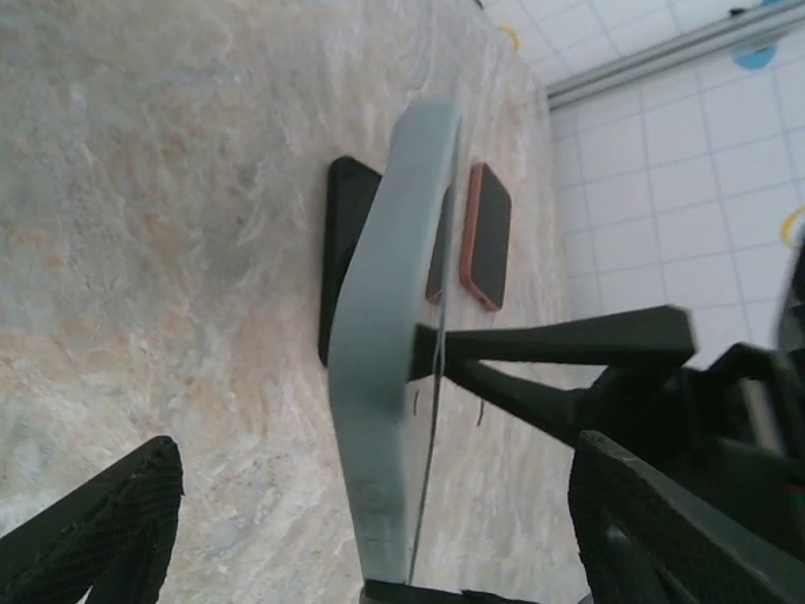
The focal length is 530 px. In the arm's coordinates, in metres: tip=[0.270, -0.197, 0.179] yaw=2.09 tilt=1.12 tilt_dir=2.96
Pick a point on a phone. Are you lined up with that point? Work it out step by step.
Phone: pixel (483, 243)
Where the gripper would land if it went straight down: (6, 448)
Gap right in the image ≈ 0.380 m
Gap up in the image ≈ 0.185 m
Image right, in the arm's axes = (cos(yaw), sin(yaw)) = (cos(2.09), sin(2.09)) = (-0.496, 0.868)
Image up, in the arm's axes = (-sin(yaw), cos(yaw)) = (-0.868, -0.496)
Move = gap right × image right + gap up × image up = 0.380 × (-0.496, 0.868) + 0.185 × (-0.868, -0.496) = (-0.349, 0.238) m
Goal = tip + move = (0.270, -0.197) + (-0.349, 0.238) = (-0.079, 0.041) m
Length of the move = √((-0.349)² + 0.238²) = 0.422 m
Lined up (within 0.02 m)? 0.422 ≥ 0.02, so no
